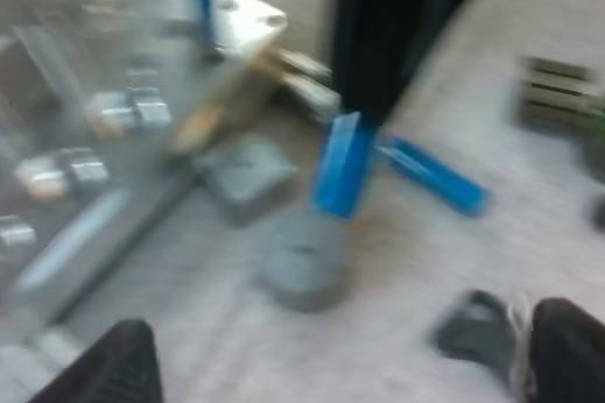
Say which is nearer to the lens: the metal fixture @ <63, 155> or the blue cylinder @ <343, 164>.
=> the blue cylinder
gripper aperture needed for the blue cylinder @ <343, 164> in millimeters?
=> approximately 16 millimetres
How far do you reckon the blue cylinder @ <343, 164> is from the metal fixture @ <63, 155> in millimeters?
=> approximately 201 millimetres
